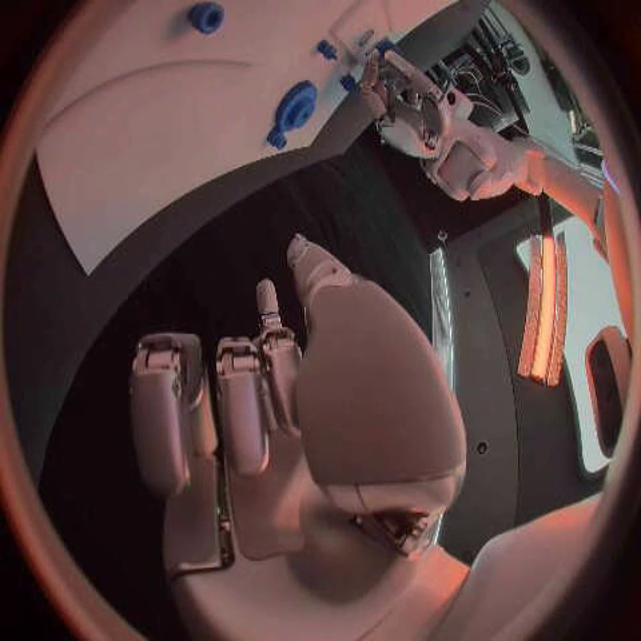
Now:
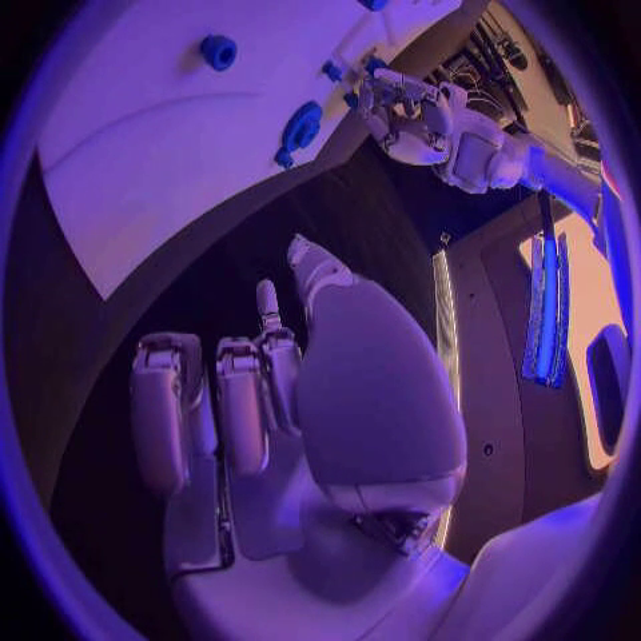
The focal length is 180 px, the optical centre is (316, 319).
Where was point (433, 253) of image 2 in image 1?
[430, 251]
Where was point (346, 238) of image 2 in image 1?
[342, 231]
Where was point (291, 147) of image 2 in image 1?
[285, 127]
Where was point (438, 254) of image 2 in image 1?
[435, 252]
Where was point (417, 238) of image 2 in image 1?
[414, 235]
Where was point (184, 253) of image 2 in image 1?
[173, 232]
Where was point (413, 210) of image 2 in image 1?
[411, 207]
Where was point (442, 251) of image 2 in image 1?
[439, 250]
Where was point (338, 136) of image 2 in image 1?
[335, 124]
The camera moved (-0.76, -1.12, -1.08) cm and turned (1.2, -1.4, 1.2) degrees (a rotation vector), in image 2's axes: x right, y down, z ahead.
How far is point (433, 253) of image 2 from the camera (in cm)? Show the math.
Match in image 1: (430, 251)
Lens distortion: too large to triangulate
Estimated depth ≈ 230.0 cm
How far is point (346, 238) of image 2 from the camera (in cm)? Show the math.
Match in image 1: (342, 231)
Lens distortion: too large to triangulate
Estimated depth ≈ 114.6 cm
